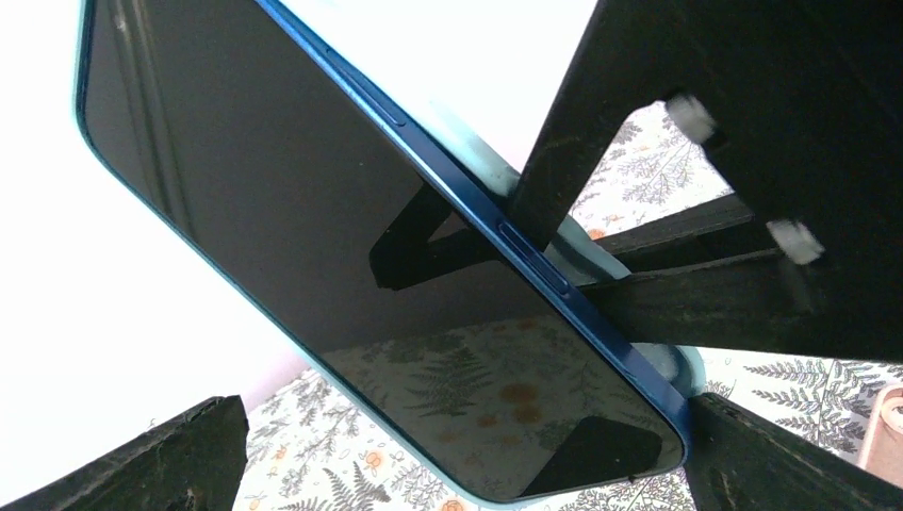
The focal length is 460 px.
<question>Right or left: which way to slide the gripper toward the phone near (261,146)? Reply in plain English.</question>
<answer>Left for the phone near (261,146).</answer>
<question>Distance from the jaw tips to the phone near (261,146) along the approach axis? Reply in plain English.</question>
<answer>The phone near (261,146) is 1.6 centimeters ahead.</answer>
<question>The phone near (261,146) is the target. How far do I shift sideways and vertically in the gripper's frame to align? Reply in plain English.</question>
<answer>It's 3.9 centimeters to the left and 5.3 centimeters up.</answer>
